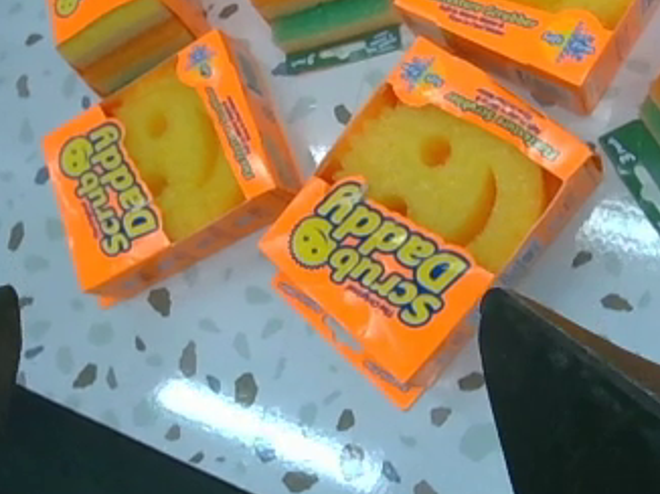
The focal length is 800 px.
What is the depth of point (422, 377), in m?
0.367
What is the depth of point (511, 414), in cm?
13.1
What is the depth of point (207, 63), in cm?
43.7
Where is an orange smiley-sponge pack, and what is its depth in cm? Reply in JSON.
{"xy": [438, 195], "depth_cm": 37.0}
